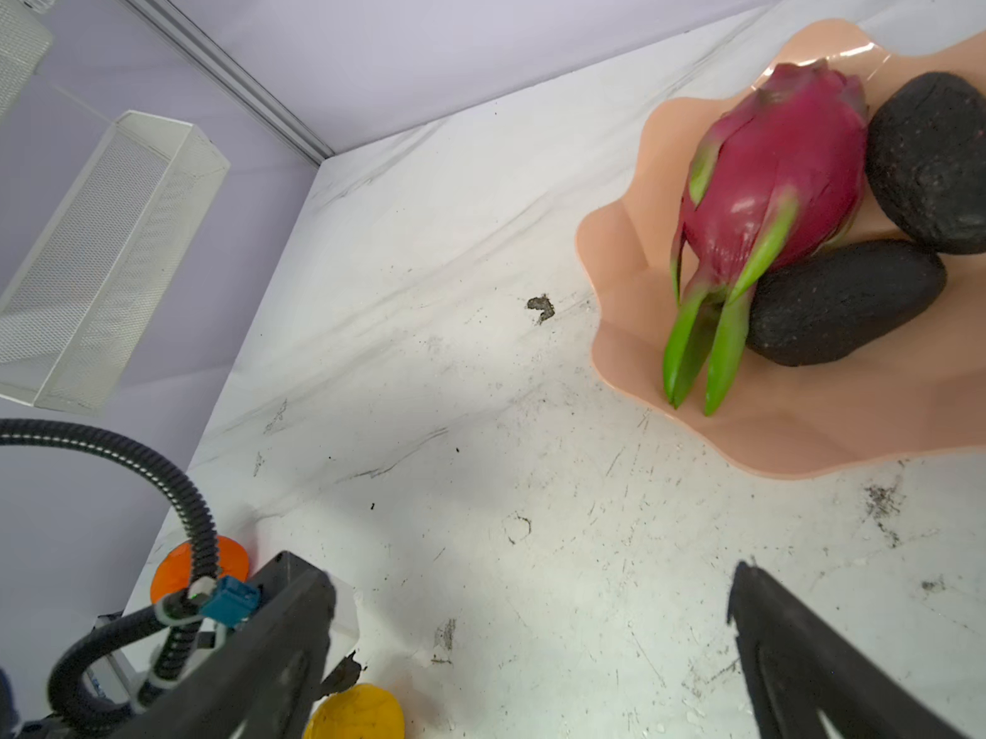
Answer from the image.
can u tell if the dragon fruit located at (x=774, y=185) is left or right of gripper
In this image, the dragon fruit located at (x=774, y=185) sits on the gripper's right.
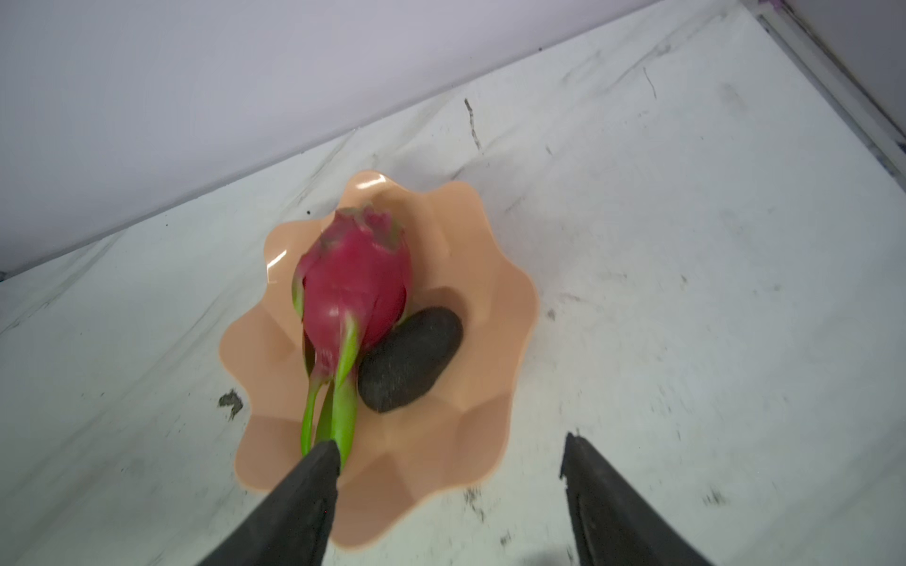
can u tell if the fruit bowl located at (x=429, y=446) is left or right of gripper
In this image, the fruit bowl located at (x=429, y=446) sits on the gripper's left.
